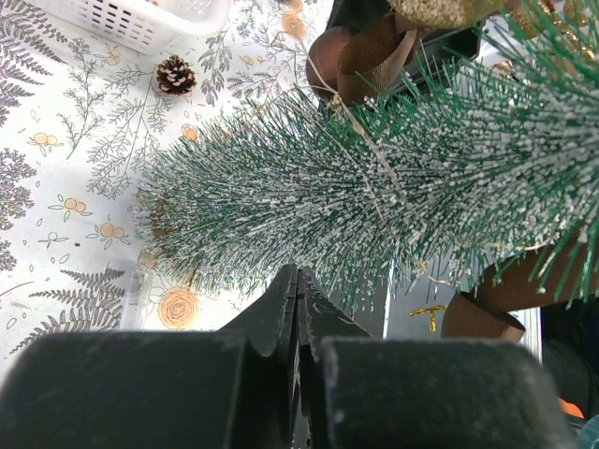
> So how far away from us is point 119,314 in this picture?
That's 322 mm.
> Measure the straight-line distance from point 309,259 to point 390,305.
Straight line: 366 mm.
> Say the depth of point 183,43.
405 mm or so.
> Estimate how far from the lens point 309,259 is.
Approximately 178 mm.
